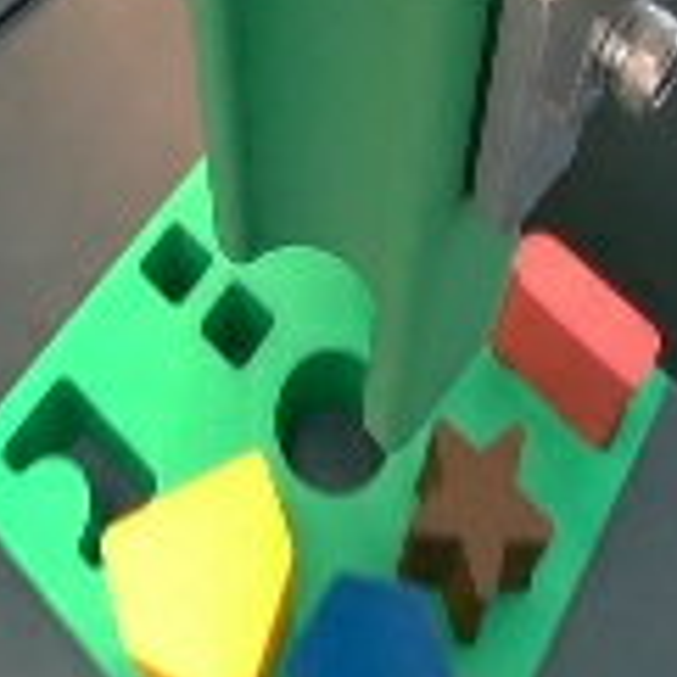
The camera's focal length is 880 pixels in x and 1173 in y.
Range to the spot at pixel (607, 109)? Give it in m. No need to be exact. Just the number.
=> 0.42
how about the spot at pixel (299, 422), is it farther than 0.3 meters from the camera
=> yes
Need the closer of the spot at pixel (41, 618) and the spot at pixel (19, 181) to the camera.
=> spot at pixel (41, 618)
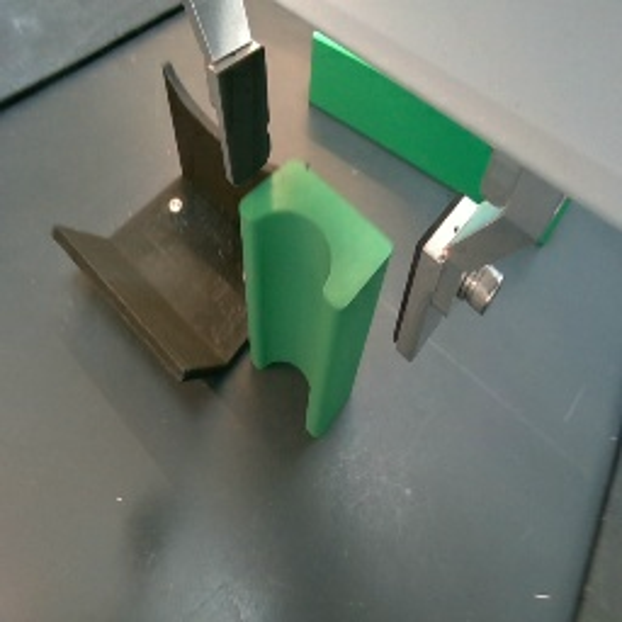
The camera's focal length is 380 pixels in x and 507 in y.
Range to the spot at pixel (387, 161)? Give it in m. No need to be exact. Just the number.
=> 0.34
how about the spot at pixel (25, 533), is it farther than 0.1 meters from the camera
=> yes
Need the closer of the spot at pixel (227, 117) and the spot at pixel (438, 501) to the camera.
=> spot at pixel (227, 117)
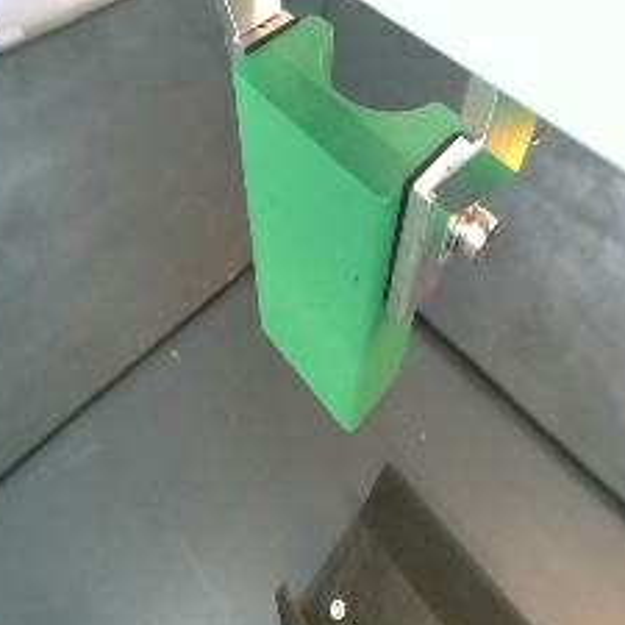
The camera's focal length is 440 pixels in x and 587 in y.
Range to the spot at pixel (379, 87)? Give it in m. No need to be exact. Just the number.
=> 0.42
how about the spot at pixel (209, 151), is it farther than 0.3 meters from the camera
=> yes
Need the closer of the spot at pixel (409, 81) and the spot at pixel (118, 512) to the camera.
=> spot at pixel (118, 512)
